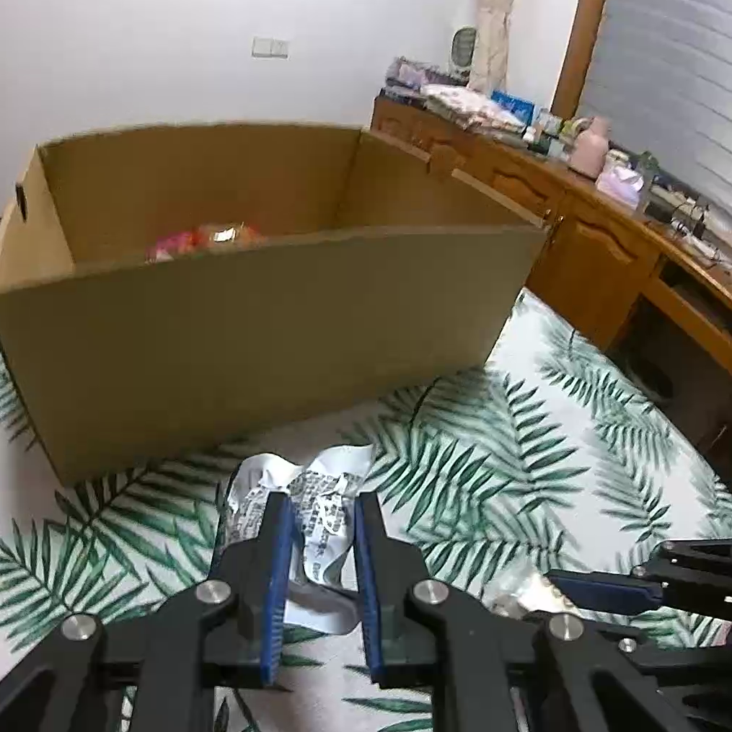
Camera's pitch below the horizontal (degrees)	40
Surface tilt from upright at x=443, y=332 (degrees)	2
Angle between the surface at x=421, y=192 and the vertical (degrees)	7
